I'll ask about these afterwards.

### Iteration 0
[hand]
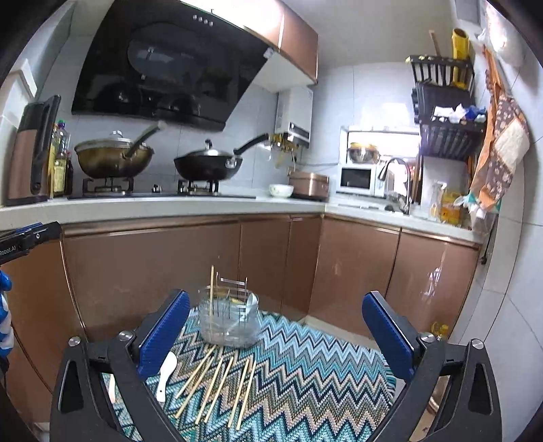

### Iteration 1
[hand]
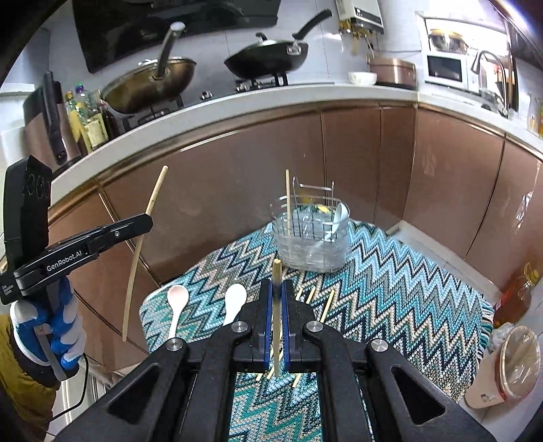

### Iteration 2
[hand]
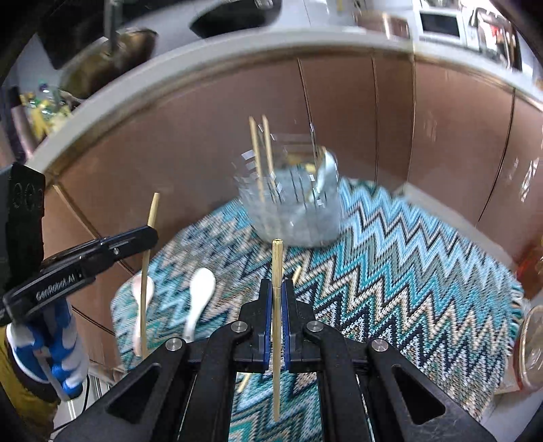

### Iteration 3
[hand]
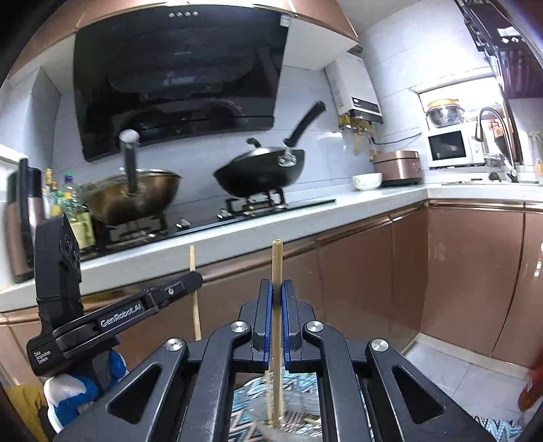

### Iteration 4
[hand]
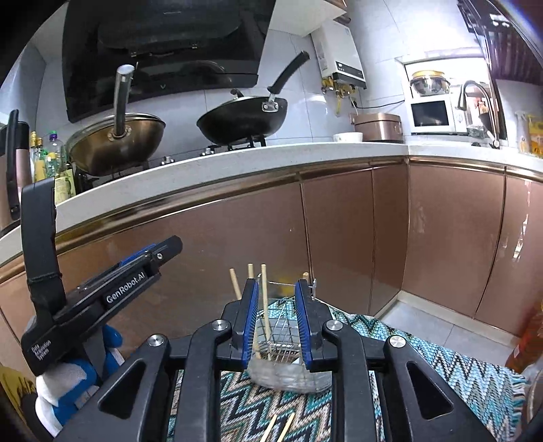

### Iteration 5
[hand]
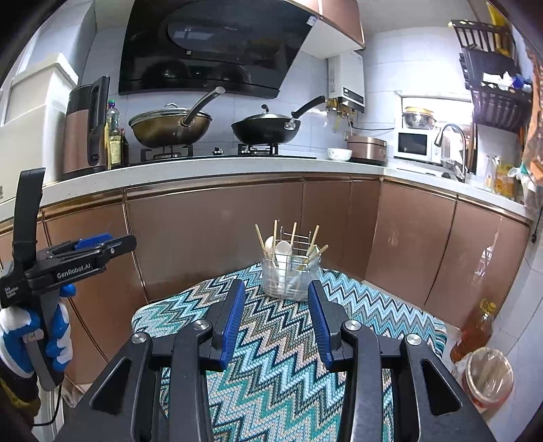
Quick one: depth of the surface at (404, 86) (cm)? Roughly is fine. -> 116 centimeters
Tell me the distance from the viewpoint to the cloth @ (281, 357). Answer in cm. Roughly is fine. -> 35 centimeters
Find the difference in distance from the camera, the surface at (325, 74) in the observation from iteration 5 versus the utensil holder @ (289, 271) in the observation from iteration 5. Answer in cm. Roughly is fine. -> 78 centimeters
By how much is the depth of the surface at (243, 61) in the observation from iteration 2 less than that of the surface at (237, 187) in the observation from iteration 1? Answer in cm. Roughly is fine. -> 19 centimeters
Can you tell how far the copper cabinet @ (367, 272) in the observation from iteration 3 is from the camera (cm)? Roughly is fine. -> 53 centimeters
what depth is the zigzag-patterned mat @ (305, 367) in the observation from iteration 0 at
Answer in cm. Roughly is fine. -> 41 centimeters
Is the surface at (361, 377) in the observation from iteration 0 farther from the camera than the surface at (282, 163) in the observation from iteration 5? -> no
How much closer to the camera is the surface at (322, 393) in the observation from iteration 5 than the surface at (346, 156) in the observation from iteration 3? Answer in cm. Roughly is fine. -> 96 centimeters
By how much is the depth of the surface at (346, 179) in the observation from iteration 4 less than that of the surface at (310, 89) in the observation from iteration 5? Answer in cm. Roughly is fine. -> 74 centimeters
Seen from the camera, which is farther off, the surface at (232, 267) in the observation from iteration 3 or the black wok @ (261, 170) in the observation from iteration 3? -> the black wok @ (261, 170) in the observation from iteration 3
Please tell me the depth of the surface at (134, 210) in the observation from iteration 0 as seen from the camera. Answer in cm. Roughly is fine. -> 42 centimeters
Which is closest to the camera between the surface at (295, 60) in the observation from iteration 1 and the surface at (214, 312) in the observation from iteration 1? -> the surface at (214, 312) in the observation from iteration 1
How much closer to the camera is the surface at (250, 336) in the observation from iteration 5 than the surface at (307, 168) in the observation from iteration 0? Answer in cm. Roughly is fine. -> 143 centimeters
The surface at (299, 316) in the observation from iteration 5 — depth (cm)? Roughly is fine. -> 46 centimeters
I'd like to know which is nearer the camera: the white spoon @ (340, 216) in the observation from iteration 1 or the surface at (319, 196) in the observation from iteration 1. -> the white spoon @ (340, 216) in the observation from iteration 1
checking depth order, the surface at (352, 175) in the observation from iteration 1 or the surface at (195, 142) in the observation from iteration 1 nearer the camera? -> the surface at (195, 142) in the observation from iteration 1
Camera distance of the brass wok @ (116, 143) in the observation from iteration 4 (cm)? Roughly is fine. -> 37 centimeters
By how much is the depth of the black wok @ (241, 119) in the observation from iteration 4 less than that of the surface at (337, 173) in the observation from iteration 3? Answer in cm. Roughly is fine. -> 65 centimeters
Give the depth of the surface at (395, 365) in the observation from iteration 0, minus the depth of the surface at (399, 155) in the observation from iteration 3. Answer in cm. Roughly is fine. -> -94 centimeters
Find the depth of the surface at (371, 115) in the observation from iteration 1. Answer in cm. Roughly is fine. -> 58 centimeters
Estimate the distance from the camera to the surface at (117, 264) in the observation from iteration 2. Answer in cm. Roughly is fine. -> 39 centimeters
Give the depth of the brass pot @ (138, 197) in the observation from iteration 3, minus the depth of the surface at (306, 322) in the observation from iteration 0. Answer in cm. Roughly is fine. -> -87 centimeters
